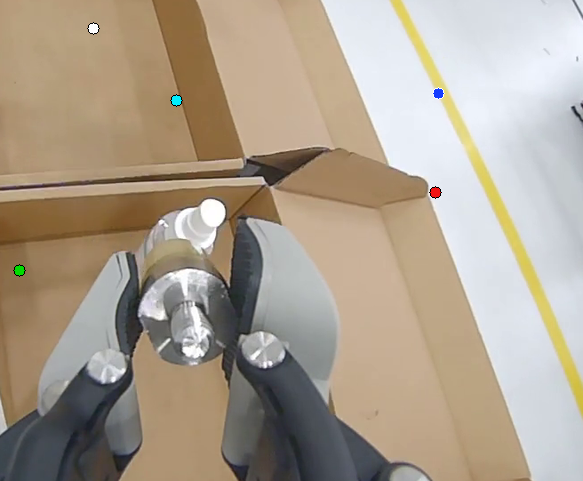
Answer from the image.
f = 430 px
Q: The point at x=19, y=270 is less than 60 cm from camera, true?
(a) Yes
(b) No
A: (a)
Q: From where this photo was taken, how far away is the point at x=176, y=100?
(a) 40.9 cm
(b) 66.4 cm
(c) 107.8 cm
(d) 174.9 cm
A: (a)
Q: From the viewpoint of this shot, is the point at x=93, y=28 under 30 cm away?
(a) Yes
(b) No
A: (b)
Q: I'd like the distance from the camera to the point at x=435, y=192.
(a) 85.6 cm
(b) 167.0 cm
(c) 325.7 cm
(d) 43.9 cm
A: (b)
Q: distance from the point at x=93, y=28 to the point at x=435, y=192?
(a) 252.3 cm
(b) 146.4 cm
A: (b)
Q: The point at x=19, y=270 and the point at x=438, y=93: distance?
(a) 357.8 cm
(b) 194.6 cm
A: (b)
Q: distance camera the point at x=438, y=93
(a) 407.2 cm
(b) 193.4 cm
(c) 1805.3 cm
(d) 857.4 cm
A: (b)
